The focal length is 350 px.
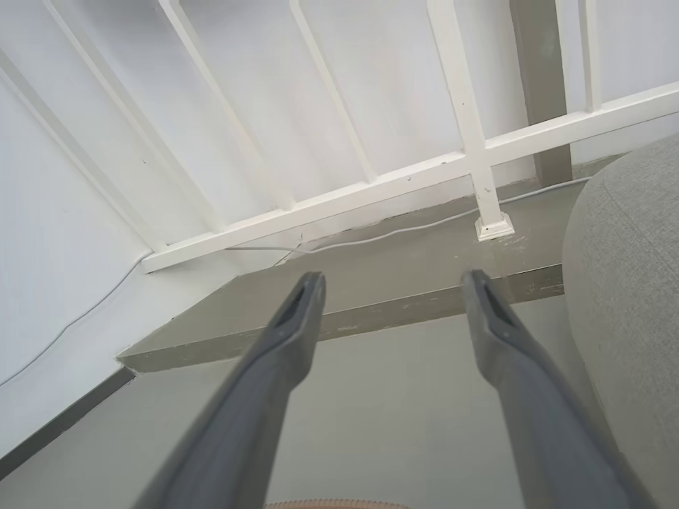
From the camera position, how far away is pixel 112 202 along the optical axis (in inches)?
32.64

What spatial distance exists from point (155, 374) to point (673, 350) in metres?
1.059

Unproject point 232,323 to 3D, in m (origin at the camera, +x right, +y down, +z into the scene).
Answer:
(-0.248, 0.163, 0.848)

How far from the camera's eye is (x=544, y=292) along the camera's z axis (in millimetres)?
558

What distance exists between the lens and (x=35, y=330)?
85.6cm

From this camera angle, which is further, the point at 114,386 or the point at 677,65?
the point at 114,386

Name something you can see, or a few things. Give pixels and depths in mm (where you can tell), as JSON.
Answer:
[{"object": "raised floor step", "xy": [387, 283], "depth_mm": 694}, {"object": "white railing", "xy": [465, 141], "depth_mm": 571}, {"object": "white cable", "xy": [388, 234]}]

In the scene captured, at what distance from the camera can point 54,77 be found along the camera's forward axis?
74.3 cm

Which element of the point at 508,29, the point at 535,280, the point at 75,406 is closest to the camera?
the point at 535,280

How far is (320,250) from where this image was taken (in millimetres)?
941

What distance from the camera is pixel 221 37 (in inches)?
31.23

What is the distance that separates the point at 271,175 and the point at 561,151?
2.015ft

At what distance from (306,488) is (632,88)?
94.1 centimetres

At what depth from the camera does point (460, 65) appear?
510 mm

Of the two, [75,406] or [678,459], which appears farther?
[75,406]

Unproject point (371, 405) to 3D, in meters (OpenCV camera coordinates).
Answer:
(0.055, 0.252, 0.574)

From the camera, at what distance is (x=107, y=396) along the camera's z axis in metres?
0.977

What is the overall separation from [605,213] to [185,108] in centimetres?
91.8
